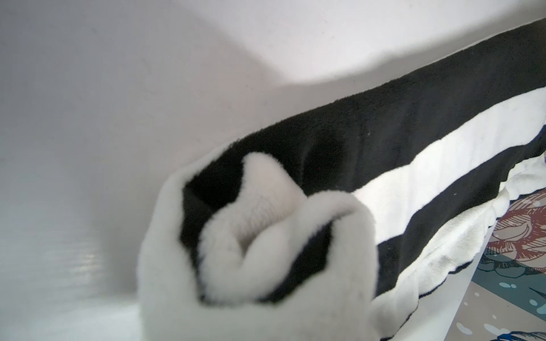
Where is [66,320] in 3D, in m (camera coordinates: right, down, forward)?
(-0.077, 0.054, 0.072)

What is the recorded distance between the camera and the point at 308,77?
96mm

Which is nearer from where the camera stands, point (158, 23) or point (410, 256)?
point (158, 23)

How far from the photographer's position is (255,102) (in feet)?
0.284

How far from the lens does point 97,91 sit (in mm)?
61

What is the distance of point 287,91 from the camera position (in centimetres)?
9.3

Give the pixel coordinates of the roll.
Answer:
[260, 236]

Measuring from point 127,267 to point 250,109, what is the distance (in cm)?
8.0

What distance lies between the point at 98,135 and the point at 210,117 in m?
0.038

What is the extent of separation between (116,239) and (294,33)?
110 millimetres

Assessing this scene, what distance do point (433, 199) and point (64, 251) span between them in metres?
0.256

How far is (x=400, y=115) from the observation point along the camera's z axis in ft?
0.396

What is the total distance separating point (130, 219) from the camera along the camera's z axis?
74 mm

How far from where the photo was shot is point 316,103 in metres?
0.102

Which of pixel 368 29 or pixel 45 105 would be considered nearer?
pixel 45 105

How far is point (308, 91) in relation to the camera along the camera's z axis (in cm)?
9.8

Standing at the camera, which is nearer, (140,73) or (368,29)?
(140,73)

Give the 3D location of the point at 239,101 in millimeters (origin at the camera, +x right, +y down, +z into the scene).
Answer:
(-14, -27, 83)
